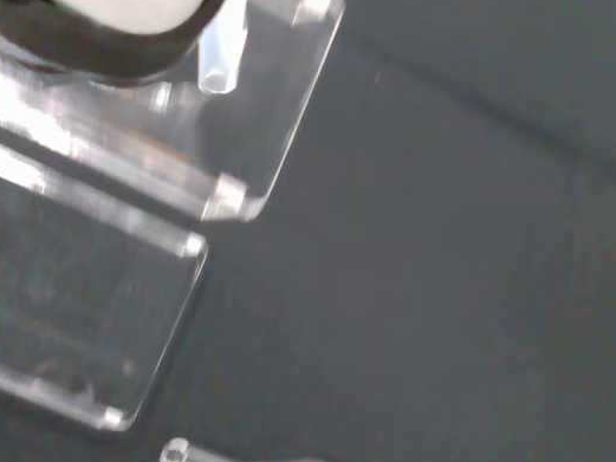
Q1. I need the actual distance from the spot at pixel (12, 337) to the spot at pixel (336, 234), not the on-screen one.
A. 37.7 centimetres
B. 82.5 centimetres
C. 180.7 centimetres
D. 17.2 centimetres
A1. D.

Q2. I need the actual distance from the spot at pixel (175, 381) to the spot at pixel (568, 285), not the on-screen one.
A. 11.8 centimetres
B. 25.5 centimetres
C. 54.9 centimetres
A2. B.

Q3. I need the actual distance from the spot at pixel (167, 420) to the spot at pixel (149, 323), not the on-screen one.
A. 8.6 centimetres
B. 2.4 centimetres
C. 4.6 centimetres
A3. C.

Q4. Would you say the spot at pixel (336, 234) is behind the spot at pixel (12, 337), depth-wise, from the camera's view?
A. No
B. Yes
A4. B.

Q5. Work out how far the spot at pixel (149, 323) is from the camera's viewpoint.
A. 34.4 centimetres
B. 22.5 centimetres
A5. A.

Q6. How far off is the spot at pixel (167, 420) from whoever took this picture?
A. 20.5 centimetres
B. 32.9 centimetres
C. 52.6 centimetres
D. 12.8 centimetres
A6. B.

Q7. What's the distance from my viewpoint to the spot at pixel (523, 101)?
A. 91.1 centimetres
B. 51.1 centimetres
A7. B.

